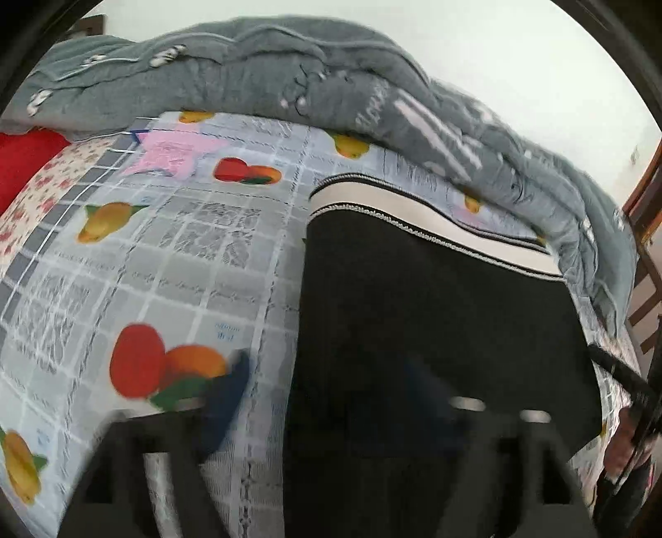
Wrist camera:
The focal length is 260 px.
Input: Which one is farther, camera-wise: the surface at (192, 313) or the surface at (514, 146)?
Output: surface at (514, 146)
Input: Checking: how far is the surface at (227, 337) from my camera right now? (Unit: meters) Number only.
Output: 0.147
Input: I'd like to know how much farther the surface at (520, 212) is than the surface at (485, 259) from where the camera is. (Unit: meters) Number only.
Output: 0.214
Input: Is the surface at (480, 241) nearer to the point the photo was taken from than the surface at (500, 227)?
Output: Yes.
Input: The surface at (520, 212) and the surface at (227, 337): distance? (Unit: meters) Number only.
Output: 0.544
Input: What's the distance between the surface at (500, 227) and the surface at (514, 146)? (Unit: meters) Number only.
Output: 0.164
